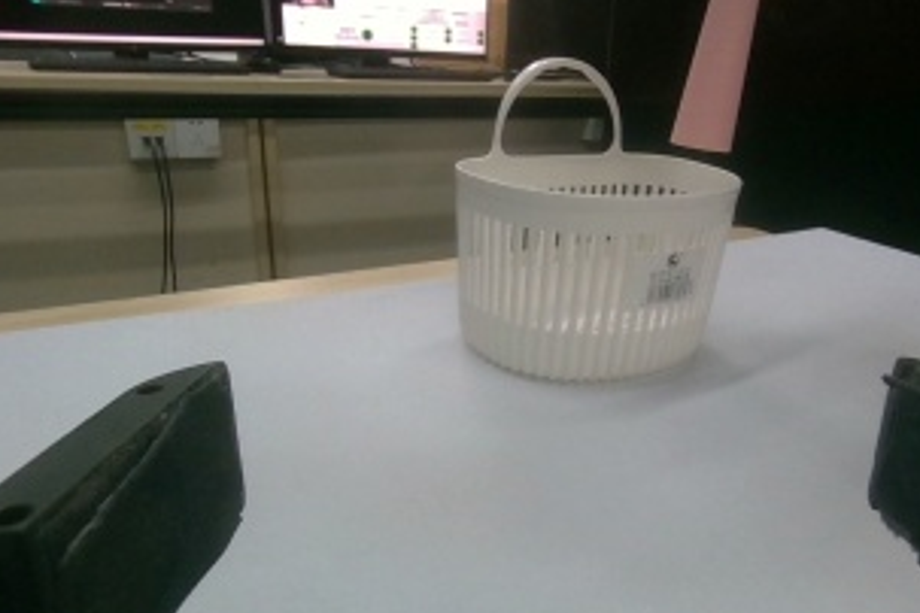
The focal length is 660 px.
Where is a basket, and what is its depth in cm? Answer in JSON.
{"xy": [593, 229], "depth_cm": 30.4}
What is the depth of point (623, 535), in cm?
24.1
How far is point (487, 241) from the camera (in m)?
0.332
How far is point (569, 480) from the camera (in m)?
0.270
